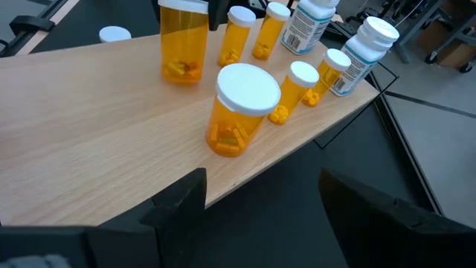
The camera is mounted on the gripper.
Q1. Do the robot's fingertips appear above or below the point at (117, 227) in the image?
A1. Above.

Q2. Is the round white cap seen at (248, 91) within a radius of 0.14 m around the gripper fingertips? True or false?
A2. True.

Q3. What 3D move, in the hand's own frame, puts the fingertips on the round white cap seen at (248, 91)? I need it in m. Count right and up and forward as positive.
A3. -0.004, 0.026, 0.063

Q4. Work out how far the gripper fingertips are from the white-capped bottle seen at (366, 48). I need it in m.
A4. 0.223

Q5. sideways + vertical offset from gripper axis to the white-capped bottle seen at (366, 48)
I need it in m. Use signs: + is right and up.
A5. 0.125, 0.053

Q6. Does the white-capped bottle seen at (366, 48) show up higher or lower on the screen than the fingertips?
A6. Higher.

